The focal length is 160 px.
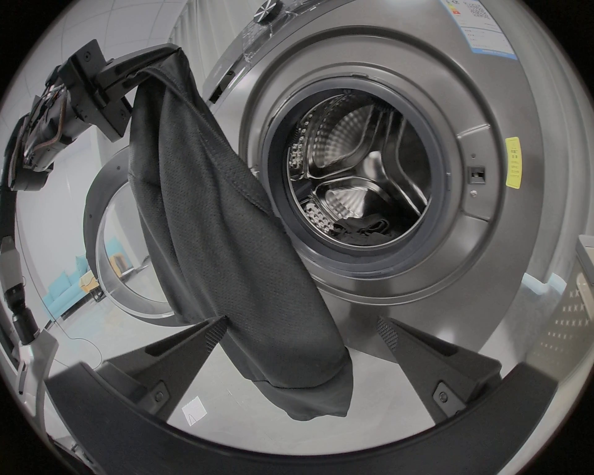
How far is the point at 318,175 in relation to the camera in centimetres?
56.9

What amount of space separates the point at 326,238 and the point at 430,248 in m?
0.23

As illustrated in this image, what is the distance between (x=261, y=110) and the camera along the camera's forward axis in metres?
0.25

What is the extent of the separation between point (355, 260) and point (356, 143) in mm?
360

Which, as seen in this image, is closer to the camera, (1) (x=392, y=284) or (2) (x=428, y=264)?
(2) (x=428, y=264)

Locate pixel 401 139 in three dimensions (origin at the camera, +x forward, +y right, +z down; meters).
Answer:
(0.350, 0.284, -0.270)

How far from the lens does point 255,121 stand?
26.9 centimetres

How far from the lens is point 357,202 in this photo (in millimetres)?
525

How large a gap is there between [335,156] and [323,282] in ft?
1.32

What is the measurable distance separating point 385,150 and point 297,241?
13.79 inches

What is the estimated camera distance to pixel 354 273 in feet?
0.94

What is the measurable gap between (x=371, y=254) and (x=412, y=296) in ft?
0.34

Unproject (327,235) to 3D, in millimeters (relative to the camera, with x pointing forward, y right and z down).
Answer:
(392, 72, -4)

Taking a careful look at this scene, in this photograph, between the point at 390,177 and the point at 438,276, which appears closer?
the point at 438,276

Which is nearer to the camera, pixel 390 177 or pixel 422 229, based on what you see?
pixel 422 229

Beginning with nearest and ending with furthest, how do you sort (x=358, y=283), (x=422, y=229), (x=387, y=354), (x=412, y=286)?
(x=422, y=229)
(x=412, y=286)
(x=358, y=283)
(x=387, y=354)

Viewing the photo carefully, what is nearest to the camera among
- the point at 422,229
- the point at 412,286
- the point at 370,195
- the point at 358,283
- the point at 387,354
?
the point at 422,229

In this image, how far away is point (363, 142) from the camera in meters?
0.41

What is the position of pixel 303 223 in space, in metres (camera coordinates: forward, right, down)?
(0.389, 0.013, -0.035)

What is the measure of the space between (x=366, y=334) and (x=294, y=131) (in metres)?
0.48

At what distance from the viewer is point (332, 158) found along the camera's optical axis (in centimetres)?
50.0

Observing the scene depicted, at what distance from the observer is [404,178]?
38.5 centimetres

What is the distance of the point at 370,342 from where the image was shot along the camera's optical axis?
0.34 m
